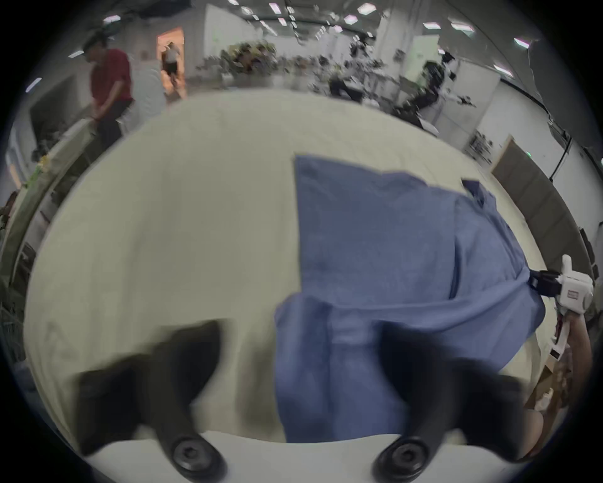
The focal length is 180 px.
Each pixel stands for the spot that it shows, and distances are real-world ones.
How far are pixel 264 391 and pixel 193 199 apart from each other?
7.72 inches

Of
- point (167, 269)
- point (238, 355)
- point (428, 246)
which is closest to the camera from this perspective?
point (238, 355)

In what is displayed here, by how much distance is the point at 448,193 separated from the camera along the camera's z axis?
0.29 metres

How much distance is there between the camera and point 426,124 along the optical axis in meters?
1.67

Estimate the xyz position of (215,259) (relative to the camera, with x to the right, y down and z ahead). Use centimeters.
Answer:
(-7.4, 1.5, 14.3)

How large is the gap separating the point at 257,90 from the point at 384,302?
79.5cm

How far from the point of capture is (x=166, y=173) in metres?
0.19

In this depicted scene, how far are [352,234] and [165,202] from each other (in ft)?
0.71

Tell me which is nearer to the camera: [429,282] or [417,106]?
[429,282]

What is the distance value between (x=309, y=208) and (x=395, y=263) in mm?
108

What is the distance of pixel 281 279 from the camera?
0.14 meters

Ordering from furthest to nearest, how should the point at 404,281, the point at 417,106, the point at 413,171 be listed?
the point at 417,106 → the point at 413,171 → the point at 404,281

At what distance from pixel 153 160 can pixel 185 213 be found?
172mm

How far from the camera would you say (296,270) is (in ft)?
0.49

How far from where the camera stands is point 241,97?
0.44 m

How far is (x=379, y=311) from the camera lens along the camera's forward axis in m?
0.14

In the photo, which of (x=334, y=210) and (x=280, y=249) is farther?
(x=334, y=210)

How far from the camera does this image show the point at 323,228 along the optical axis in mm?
178

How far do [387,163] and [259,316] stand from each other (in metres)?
0.33

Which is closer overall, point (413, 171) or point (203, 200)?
point (203, 200)

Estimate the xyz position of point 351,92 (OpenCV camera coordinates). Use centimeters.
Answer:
(98.1, -293.0, 259.7)

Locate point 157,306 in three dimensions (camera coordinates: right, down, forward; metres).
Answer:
(-0.120, 0.053, 0.110)

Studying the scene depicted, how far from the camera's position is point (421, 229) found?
204 mm
